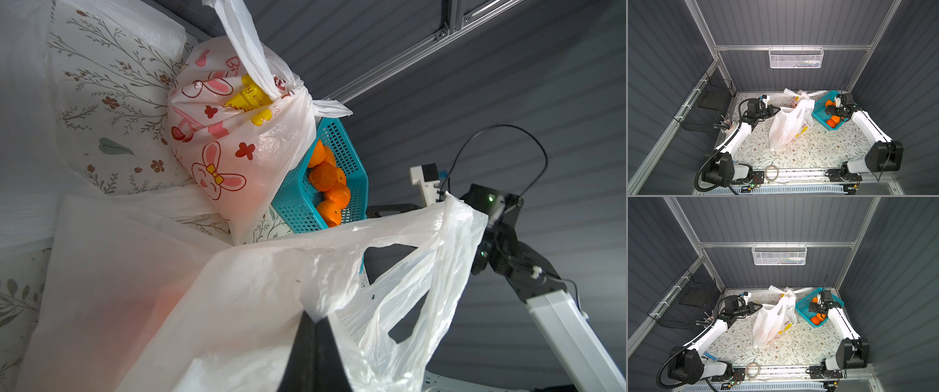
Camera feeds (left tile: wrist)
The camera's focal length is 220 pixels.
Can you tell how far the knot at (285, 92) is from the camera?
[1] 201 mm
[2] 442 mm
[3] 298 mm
[3]
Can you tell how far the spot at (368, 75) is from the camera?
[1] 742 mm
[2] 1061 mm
[1]
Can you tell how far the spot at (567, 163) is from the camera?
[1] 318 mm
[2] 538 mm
[2]
